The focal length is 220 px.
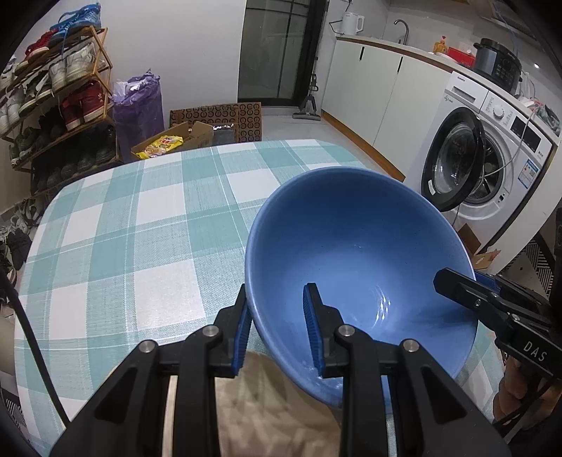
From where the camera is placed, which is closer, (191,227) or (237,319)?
(237,319)

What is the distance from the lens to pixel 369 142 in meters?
1.389

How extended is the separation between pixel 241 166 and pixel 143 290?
0.836 feet

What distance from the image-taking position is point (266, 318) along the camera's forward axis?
88 millimetres

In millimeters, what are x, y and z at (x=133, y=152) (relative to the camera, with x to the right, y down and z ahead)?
(-565, -313, 651)

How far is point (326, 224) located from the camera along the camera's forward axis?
176mm

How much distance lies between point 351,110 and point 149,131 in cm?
146.1

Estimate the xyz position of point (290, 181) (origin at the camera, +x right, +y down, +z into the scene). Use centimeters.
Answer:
(0.7, -3.4, 14.2)

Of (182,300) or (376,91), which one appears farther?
(376,91)

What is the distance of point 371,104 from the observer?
124.4 centimetres

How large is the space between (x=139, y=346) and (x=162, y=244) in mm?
198

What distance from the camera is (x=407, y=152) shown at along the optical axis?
109.4cm

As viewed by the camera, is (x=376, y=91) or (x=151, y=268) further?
(x=376, y=91)

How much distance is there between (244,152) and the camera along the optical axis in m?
0.390

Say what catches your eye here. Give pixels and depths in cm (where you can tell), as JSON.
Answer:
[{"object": "washing machine", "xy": [484, 154]}, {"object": "teal checked cloth", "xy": [140, 218], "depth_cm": 25.6}, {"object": "purple bag", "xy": [139, 105], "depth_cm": 55.1}, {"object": "large blue bowl", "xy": [355, 246], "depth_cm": 18.7}]

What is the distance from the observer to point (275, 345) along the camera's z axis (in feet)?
0.257

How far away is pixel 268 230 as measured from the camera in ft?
0.414

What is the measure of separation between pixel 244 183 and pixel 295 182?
0.201 m
